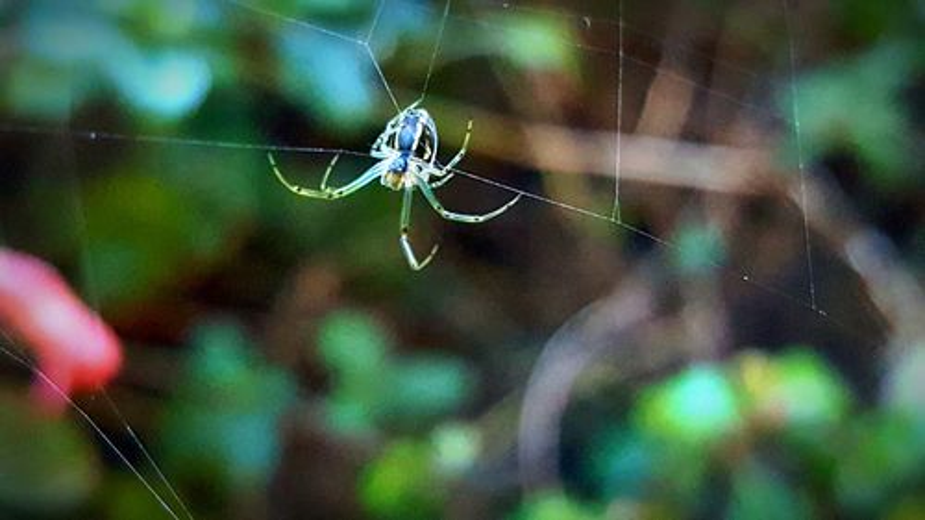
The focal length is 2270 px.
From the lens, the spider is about 16.0 cm away.
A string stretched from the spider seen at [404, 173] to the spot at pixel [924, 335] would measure 4.1 cm.
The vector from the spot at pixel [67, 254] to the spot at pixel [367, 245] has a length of 2.3 cm.
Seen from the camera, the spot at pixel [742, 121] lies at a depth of 18.4 cm.
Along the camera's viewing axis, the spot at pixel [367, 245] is 17.6 cm out.
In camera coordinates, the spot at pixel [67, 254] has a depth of 16.7 cm.
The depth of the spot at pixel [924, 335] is 17.0 cm.
